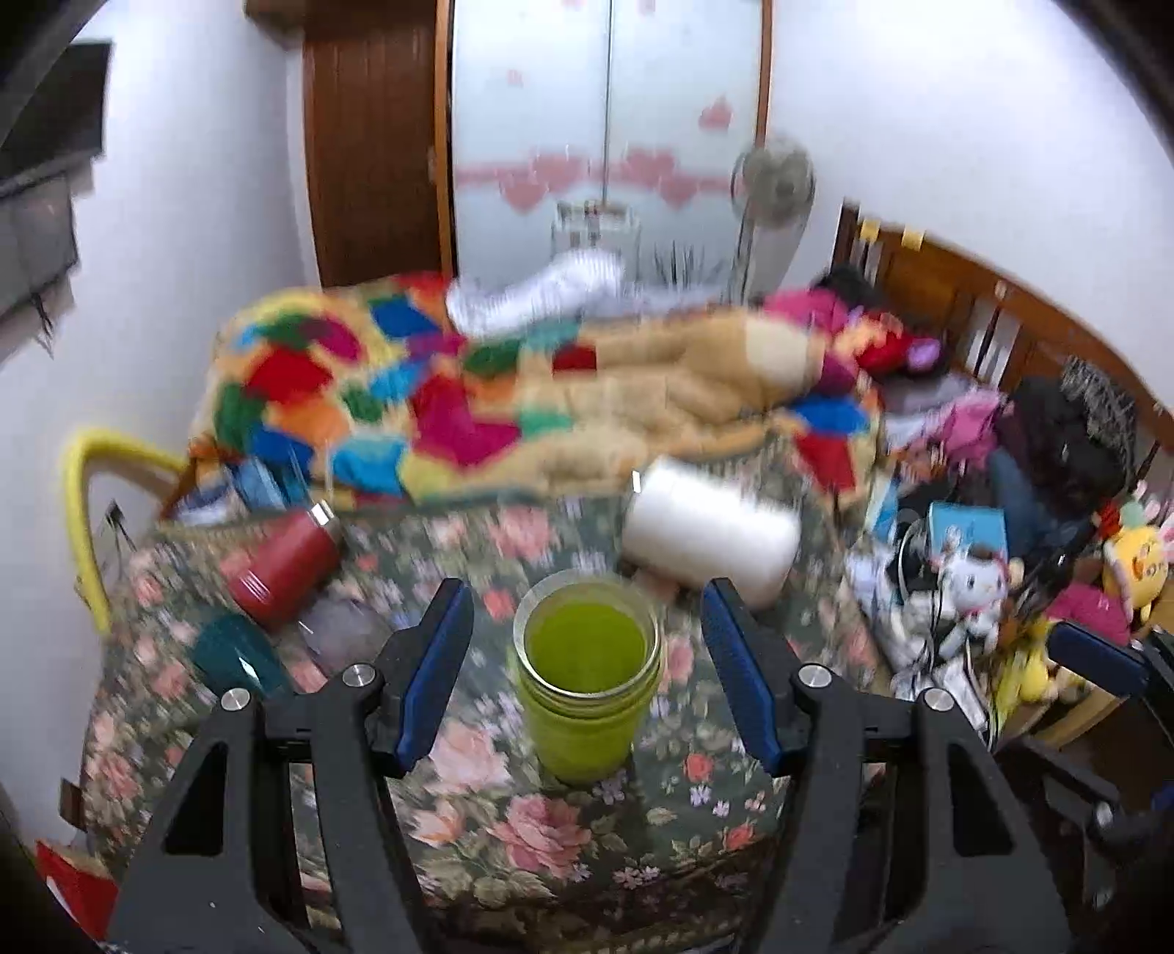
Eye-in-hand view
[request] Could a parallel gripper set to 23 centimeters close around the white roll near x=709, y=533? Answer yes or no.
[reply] yes
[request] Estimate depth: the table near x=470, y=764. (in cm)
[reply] 25.8 centimeters
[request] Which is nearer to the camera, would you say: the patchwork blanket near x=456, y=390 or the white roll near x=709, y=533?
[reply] the white roll
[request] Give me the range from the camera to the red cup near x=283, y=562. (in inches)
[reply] 12.5 inches
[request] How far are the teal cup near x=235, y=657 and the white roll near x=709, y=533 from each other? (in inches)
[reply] 14.7 inches
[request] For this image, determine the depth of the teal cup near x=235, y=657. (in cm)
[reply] 23.5 centimeters
